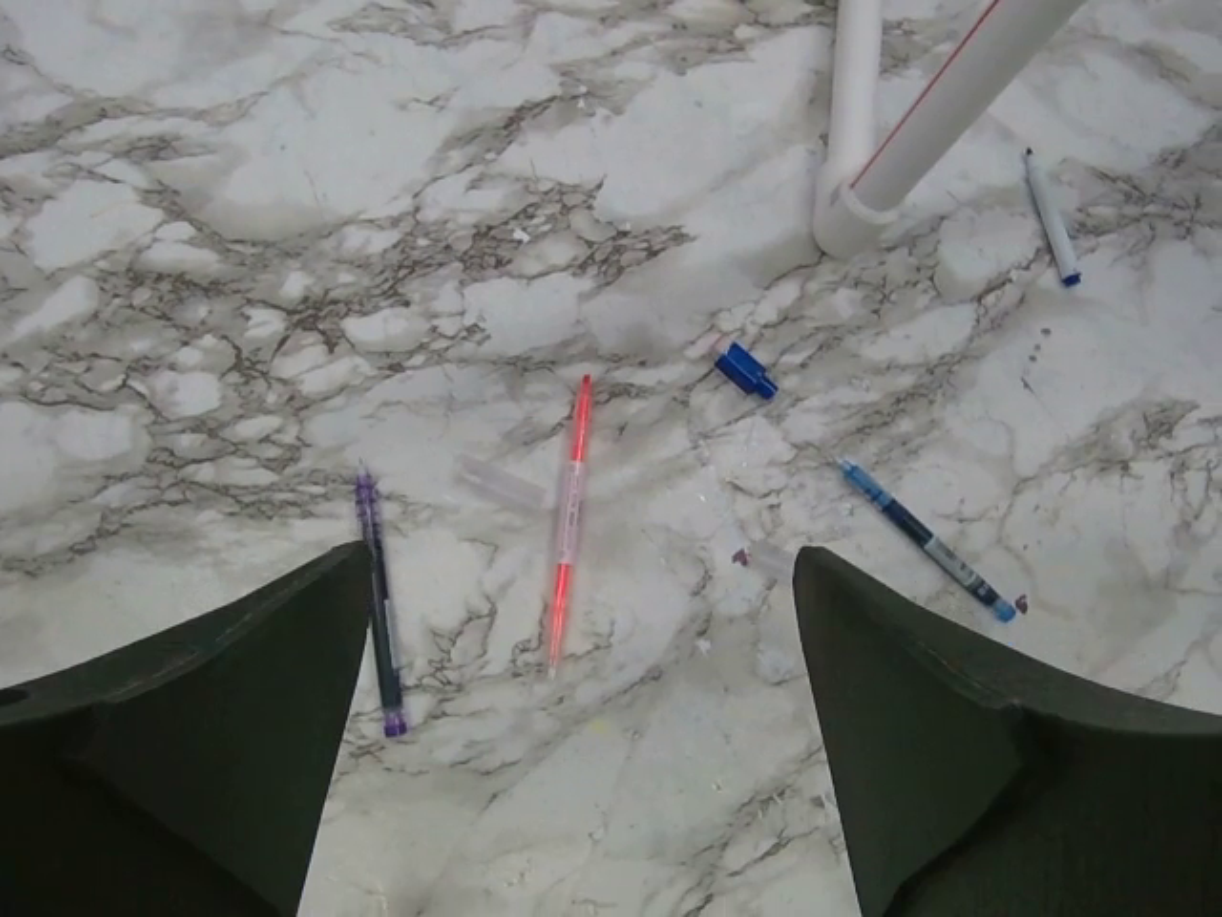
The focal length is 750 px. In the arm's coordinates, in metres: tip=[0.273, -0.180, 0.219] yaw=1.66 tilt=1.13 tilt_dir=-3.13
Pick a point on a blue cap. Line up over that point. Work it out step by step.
Blue cap: pixel (745, 371)
Where the gripper would land: (528, 615)
Gap right in the image: about 0.104 m
Gap up in the image: about 0.120 m
Image right, in the arm's axes = (cos(yaw), sin(yaw)) = (cos(1.66), sin(1.66)) = (-0.089, 0.996)
Image up, in the arm's axes = (-sin(yaw), cos(yaw)) = (-0.996, -0.089)
Move = gap right * image right + gap up * image up = 0.104 * (-0.089, 0.996) + 0.120 * (-0.996, -0.089) = (-0.129, 0.093) m
New position = tip + move = (0.273, -0.180) + (-0.129, 0.093) = (0.144, -0.087) m
Length of the move = sqrt((-0.129)^2 + 0.093^2) = 0.159 m
Lined up to begin with (within 0.02 m)? 0.159 >= 0.02, so no
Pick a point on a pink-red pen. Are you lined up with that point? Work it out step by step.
Pink-red pen: pixel (575, 476)
Where the gripper would land: (528, 615)
Gap right in the image: about 0.021 m
Gap up in the image: about 0.064 m
Image right, in the arm's axes = (cos(yaw), sin(yaw)) = (cos(1.66), sin(1.66)) = (-0.089, 0.996)
Image up, in the arm's axes = (-sin(yaw), cos(yaw)) = (-0.996, -0.089)
Move = gap right * image right + gap up * image up = 0.021 * (-0.089, 0.996) + 0.064 * (-0.996, -0.089) = (-0.066, 0.015) m
New position = tip + move = (0.273, -0.180) + (-0.066, 0.015) = (0.207, -0.165) m
Length of the move = sqrt((-0.066)^2 + 0.015^2) = 0.068 m
Lined up (within 0.02 m)? 0.068 >= 0.02, so no
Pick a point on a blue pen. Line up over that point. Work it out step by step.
Blue pen: pixel (854, 472)
Where the gripper would land: (528, 615)
Gap right in the image: about 0.163 m
Gap up in the image: about 0.072 m
Image right, in the arm's axes = (cos(yaw), sin(yaw)) = (cos(1.66), sin(1.66)) = (-0.089, 0.996)
Image up, in the arm's axes = (-sin(yaw), cos(yaw)) = (-0.996, -0.089)
Move = gap right * image right + gap up * image up = 0.163 * (-0.089, 0.996) + 0.072 * (-0.996, -0.089) = (-0.086, 0.156) m
New position = tip + move = (0.273, -0.180) + (-0.086, 0.156) = (0.187, -0.024) m
Length of the move = sqrt((-0.086)^2 + 0.156^2) = 0.178 m
Lined up to begin with (within 0.02 m)? 0.178 >= 0.02, so no
